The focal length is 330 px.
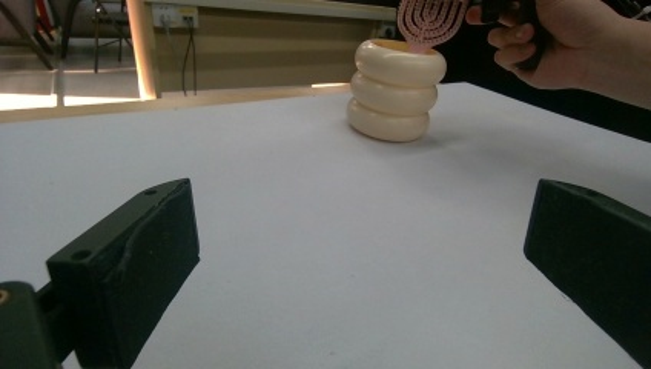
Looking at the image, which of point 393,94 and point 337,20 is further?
point 337,20

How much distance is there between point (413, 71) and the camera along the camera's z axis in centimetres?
35.1

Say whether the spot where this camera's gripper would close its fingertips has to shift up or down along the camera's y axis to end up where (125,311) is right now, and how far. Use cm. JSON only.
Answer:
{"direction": "down", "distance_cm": 2.2}

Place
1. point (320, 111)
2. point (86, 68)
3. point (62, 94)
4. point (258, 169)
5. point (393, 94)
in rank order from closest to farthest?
1. point (258, 169)
2. point (393, 94)
3. point (320, 111)
4. point (62, 94)
5. point (86, 68)

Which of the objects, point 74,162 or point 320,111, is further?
point 320,111

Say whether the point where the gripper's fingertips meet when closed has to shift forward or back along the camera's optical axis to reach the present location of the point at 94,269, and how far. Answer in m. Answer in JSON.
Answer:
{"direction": "back", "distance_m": 0.056}

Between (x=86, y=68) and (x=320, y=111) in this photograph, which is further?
(x=86, y=68)

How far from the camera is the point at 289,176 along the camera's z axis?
304mm

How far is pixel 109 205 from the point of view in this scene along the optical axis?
0.237 metres

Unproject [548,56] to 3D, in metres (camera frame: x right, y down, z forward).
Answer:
(0.227, -0.131, 0.337)

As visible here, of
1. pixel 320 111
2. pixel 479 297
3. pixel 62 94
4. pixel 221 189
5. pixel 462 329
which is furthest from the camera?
pixel 62 94

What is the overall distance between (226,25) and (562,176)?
145.0cm

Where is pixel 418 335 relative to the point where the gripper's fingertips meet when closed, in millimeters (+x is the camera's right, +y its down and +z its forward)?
(40, 79, 67)

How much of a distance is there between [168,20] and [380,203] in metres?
1.434

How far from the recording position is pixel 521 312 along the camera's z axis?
20.0 cm

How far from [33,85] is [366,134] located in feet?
9.296

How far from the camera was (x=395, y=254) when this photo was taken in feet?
0.759

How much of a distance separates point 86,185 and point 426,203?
27.5cm

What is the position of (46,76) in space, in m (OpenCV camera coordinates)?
(-2.055, -0.802, 2.437)

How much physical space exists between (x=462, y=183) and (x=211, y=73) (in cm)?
144.2

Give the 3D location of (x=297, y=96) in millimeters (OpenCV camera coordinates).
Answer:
(-45, -139, 522)

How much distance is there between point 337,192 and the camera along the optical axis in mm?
290

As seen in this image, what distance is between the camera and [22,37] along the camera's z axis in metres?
2.495

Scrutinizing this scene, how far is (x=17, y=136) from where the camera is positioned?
0.991 ft

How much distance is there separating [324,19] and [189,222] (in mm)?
1744

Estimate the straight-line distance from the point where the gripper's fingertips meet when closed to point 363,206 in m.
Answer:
0.167

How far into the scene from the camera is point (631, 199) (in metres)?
0.346
